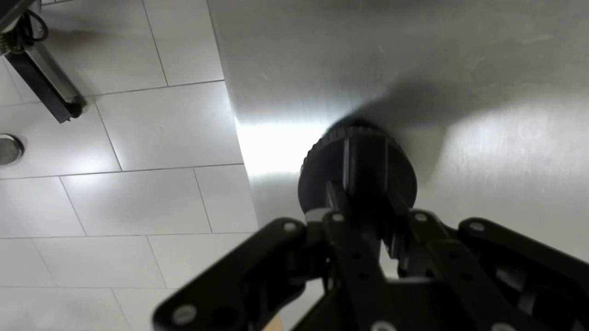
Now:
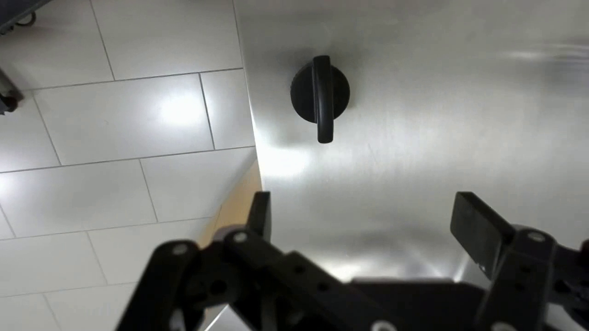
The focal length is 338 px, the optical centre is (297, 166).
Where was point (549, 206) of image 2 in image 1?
out of view
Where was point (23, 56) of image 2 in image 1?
[84, 62]
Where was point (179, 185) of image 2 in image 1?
[233, 195]
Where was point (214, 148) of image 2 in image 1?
hidden
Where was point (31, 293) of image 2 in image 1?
[101, 287]
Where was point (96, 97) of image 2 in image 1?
[151, 103]
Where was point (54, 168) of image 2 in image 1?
[116, 173]
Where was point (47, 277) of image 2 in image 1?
[113, 274]
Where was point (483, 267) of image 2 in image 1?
on the gripper
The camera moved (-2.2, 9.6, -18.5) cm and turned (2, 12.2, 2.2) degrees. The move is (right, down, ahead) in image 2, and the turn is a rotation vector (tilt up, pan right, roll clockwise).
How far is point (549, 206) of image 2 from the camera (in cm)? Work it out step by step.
Match in image 1: out of view, so can't triangulate
Depth by eye ≈ 50.1 cm
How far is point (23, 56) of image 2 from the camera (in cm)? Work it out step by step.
Match in image 1: (84, 62)
Lens distortion: small
With the camera's turn undone = (84, 62) rotated by (-2, -12.2, -2.2) degrees = (-36, 68)
Shift in x = -36 - 23 = -59 px
Pixels from centre = -36 - 297 = -333 px
Depth = (focal length × move right - pixels from centre × move ahead) / shift = (338 × (-2.2) - (-333) × (-18.5)) / (-59) = (-743.6 - 6160.5) / (-59) = -6904.1 / (-59) = 117.0 cm
